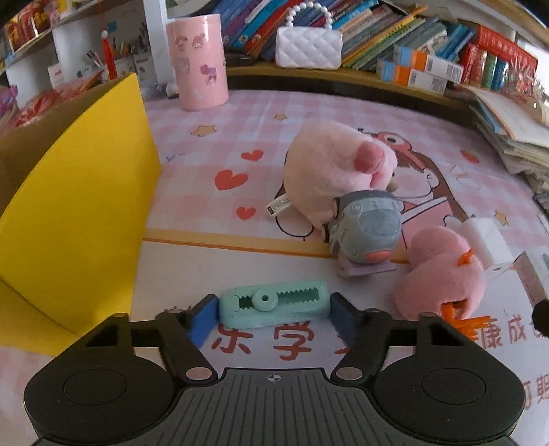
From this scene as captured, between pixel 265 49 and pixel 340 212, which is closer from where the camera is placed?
pixel 340 212

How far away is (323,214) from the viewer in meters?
0.18

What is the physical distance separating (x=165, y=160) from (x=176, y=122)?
0.366 ft

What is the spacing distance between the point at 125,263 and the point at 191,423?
15.1 centimetres

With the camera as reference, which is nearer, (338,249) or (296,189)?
(338,249)

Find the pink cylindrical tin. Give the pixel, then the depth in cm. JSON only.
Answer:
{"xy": [197, 61], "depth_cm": 30.6}

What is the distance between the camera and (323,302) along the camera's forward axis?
14.8 cm

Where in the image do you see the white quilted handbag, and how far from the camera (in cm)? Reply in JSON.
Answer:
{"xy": [308, 47], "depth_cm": 36.9}

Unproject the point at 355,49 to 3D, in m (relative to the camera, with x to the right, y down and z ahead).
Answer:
(0.162, -0.378, 0.394)

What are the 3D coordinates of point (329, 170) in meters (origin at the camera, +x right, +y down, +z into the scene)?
(0.035, -0.043, 0.160)

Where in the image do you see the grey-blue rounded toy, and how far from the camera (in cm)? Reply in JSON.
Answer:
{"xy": [367, 230], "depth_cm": 13.4}

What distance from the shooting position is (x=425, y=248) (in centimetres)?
15.4

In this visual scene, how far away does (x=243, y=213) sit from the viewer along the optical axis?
21.7 centimetres

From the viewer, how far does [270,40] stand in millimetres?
400

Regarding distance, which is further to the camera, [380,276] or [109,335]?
[380,276]

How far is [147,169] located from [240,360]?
18.9 centimetres

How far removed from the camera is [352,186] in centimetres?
15.6

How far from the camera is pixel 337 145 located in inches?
6.12

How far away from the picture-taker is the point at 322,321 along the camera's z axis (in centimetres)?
15.6

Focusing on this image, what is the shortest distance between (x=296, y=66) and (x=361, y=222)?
0.41 metres
